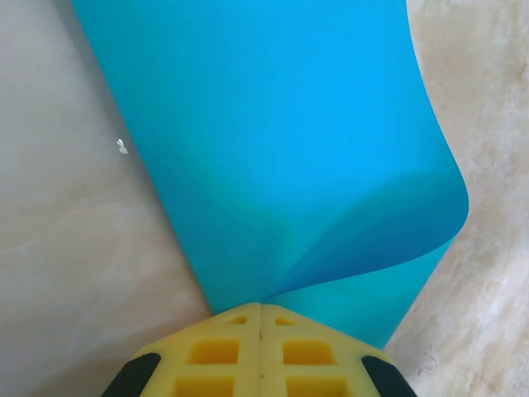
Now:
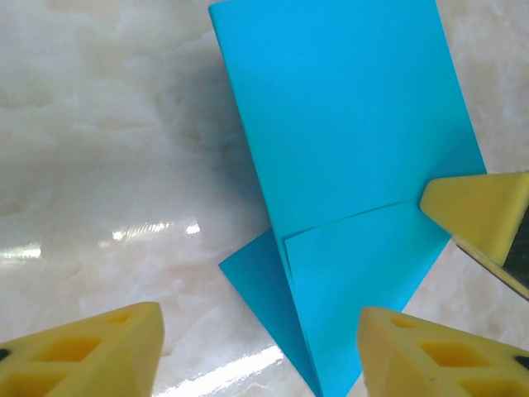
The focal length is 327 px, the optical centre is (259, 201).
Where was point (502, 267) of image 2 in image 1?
moved
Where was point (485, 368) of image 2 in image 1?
on the gripper
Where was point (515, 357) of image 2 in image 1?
on the gripper
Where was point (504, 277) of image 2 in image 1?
moved
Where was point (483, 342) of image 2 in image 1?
on the gripper
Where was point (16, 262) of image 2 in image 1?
out of view
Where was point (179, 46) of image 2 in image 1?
out of view
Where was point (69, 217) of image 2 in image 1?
out of view
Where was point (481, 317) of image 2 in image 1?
out of view
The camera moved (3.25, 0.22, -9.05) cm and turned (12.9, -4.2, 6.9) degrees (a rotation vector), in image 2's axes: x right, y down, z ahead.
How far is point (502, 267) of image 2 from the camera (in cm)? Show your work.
Same point in image 1: it moved, so can't triangulate
Depth by eye ≈ 10.3 cm
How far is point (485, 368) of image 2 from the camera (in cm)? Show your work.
Same point in image 1: it moves with the camera, so can't triangulate
Depth by eye ≈ 5.9 cm
